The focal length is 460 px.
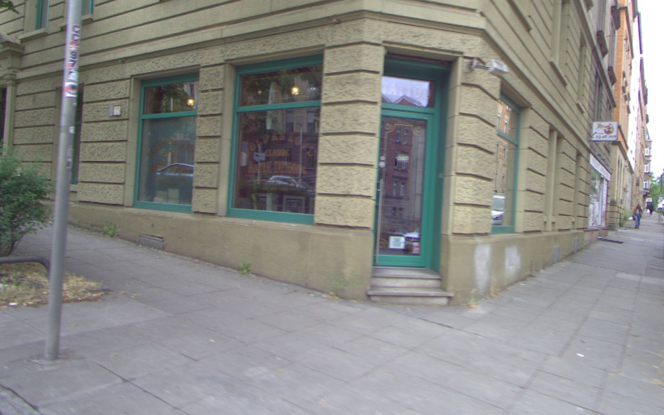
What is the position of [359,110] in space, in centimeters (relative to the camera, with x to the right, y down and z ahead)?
(35, -116, 572)

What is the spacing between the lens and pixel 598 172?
17275 millimetres

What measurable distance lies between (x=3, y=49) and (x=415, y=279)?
1113 cm

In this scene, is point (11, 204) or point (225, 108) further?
point (225, 108)

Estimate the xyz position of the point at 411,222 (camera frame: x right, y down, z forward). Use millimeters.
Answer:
(1501, 274, 8485)

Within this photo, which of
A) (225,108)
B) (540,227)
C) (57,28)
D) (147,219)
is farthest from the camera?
(57,28)

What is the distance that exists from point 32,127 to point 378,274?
929 cm

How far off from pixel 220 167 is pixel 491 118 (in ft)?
13.5

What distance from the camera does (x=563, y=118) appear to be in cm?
1054

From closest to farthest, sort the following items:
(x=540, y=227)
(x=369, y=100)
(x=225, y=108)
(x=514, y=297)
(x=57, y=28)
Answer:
(x=369, y=100), (x=514, y=297), (x=225, y=108), (x=540, y=227), (x=57, y=28)

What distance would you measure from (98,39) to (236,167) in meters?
4.59

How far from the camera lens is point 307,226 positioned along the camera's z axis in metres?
6.29

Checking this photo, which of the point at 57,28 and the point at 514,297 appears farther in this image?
the point at 57,28

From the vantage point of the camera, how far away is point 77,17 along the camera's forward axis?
327 centimetres

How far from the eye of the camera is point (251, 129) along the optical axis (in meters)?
7.59

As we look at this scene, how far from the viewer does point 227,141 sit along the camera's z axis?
24.0 feet

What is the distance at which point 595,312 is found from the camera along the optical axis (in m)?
6.18

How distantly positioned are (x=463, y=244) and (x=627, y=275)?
649 cm

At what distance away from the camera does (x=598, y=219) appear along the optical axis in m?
18.4

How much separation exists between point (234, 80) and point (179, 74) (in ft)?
4.49

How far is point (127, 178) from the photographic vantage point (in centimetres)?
879

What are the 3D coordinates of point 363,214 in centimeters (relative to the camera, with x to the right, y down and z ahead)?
(40, 9, 571)

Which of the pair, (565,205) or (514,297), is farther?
(565,205)
